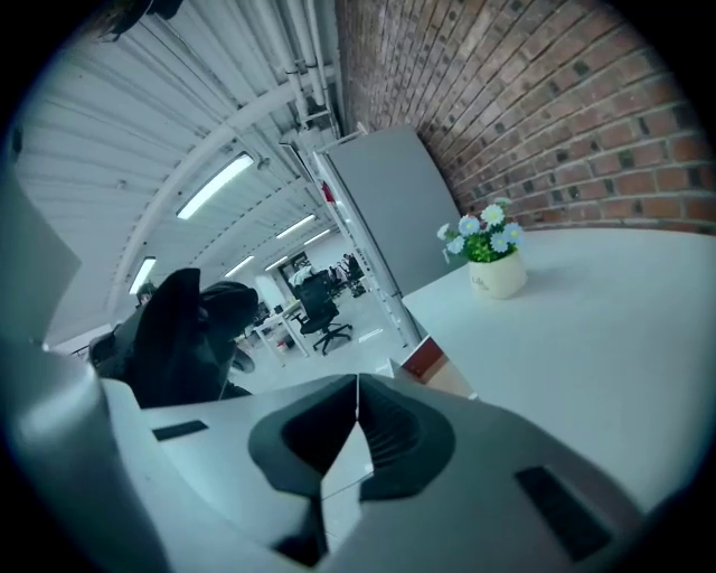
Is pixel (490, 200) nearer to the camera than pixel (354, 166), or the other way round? Pixel (490, 200).
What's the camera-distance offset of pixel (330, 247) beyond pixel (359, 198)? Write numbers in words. Three hundred twenty-eight centimetres.
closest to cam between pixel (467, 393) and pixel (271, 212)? Pixel (467, 393).
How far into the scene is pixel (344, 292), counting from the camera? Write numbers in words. Four hundred nineteen centimetres.
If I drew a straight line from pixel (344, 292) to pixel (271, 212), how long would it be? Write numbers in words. Two hundred fifty-seven centimetres.
